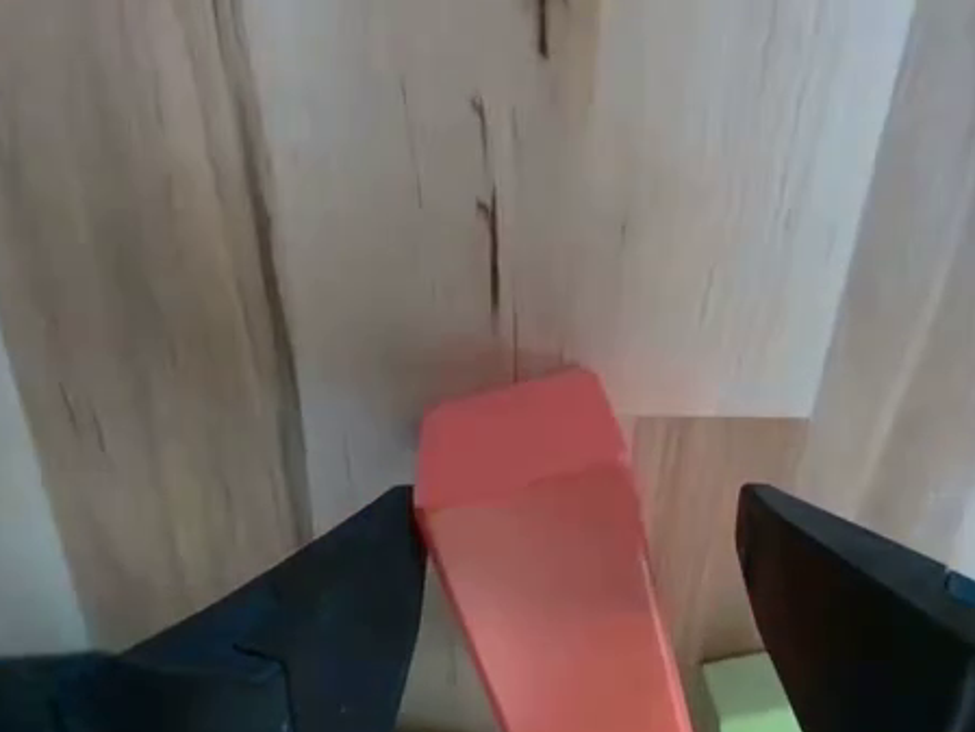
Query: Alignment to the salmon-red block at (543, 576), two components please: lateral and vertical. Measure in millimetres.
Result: 8 millimetres to the left and 3 millimetres down to line up with the salmon-red block at (543, 576).
